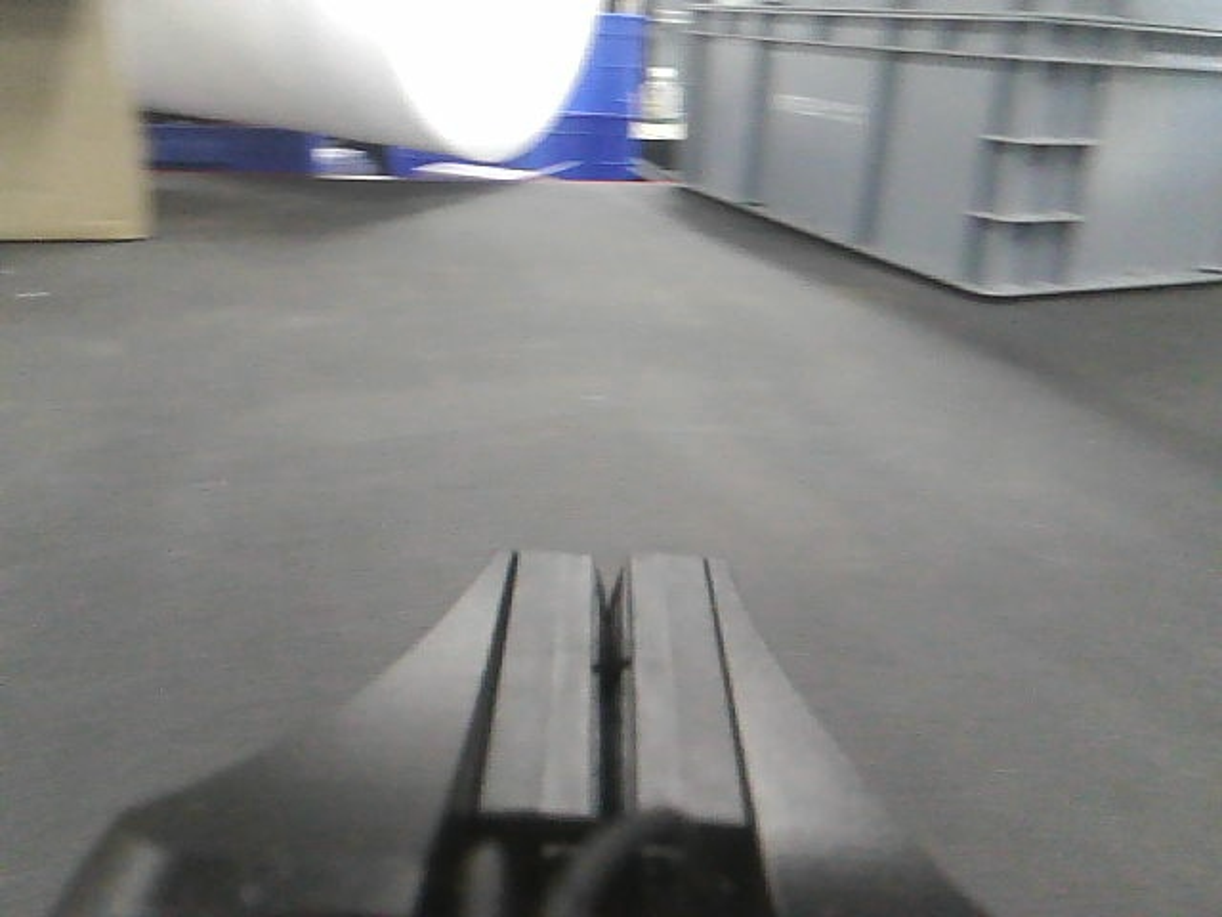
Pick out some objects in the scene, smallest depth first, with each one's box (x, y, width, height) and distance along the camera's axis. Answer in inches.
- gray plastic crate: [684, 0, 538, 296], 30.7 in
- cardboard box: [0, 0, 151, 241], 31.6 in
- white cylinder: [111, 0, 489, 162], 41.5 in

